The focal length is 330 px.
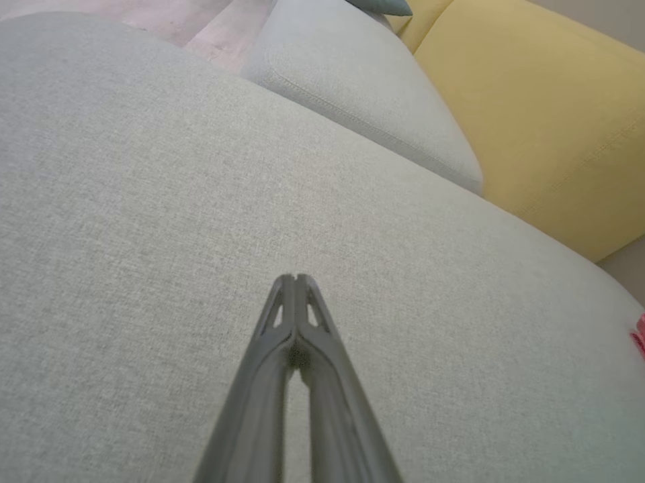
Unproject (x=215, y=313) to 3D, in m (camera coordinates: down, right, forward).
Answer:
(0.041, -0.061, 0.180)

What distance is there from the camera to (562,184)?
679 millimetres

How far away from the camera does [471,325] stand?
284 mm

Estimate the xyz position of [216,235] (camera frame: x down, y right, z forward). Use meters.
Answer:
(-0.004, -0.070, 0.211)

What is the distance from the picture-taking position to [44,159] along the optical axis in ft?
0.61

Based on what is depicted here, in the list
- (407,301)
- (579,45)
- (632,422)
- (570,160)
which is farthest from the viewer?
(579,45)

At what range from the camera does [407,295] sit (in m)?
0.27

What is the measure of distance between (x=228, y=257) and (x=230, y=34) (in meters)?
1.72

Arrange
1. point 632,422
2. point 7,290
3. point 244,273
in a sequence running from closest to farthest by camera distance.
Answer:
point 7,290 < point 244,273 < point 632,422

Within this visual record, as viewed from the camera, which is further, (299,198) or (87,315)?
(299,198)

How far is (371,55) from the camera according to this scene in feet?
2.75

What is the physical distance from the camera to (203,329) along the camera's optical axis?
6.76 inches

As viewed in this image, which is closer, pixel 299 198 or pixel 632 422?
pixel 299 198

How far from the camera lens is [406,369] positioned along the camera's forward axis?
223mm

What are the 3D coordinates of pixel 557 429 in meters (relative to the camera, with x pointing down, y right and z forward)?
(0.151, 0.188, 0.264)

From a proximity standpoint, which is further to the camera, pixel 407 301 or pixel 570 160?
pixel 570 160

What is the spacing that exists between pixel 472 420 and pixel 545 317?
0.18 metres

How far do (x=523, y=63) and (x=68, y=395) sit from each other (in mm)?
1094

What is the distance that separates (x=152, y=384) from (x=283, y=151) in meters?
0.23

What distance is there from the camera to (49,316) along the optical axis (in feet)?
0.46

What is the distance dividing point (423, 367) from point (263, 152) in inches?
8.68

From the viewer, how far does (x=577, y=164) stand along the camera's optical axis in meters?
0.66

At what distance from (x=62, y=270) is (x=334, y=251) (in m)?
0.17
